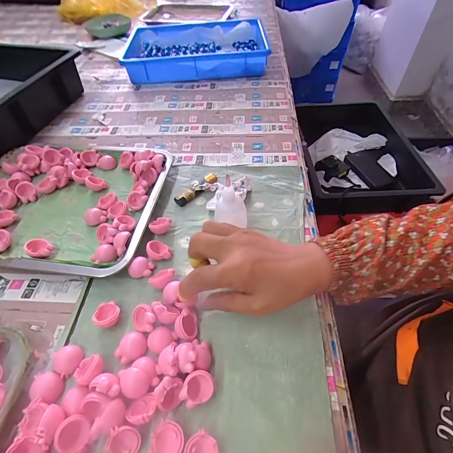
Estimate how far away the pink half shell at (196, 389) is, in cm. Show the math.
Edges: (195, 370), (195, 406)
Real span ≈ 3.5 cm
Span in pixels = 406 - 370 = 36 px
Focal length ≈ 280 px
Distance = focal length · real span / span in pixels = 280 · 3.5 / 36 = 27.2 cm
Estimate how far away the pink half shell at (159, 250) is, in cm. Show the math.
Edges: (145, 250), (172, 250)
Real span ≈ 3.6 cm
Span in pixels = 172 - 145 = 27 px
Distance = focal length · real span / span in pixels = 280 · 3.6 / 27 = 37.3 cm
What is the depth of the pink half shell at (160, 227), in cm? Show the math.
Edges: (148, 226), (170, 226)
Real span ≈ 3.2 cm
Span in pixels = 170 - 148 = 22 px
Distance = focal length · real span / span in pixels = 280 · 3.2 / 22 = 40.7 cm
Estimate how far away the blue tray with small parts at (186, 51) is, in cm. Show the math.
Edges: (119, 59), (270, 48)
Real span ≈ 40.3 cm
Span in pixels = √((270 - 119)² + (59 - 48)²) = 151 px
Distance = focal length · real span / span in pixels = 280 · 40.3 / 151 = 74.7 cm
